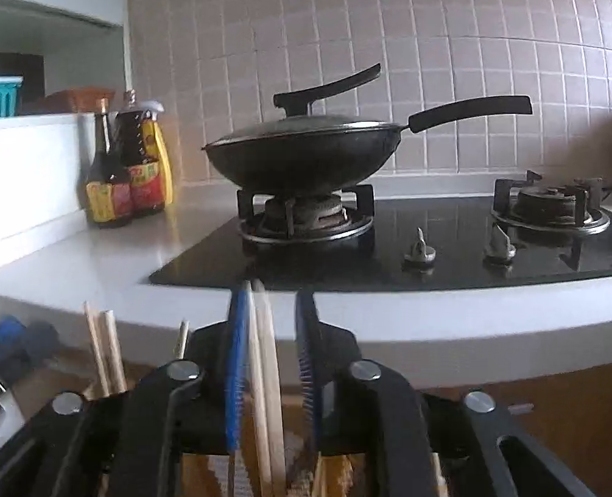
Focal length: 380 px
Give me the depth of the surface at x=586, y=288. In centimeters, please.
31.1 cm
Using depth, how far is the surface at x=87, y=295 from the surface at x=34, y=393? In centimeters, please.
25.9 cm
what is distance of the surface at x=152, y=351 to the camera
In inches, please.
13.4 in
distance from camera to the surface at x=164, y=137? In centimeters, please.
89.1 cm
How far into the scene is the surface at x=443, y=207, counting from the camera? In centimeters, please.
65.7 cm
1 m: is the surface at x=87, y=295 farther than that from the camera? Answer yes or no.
no
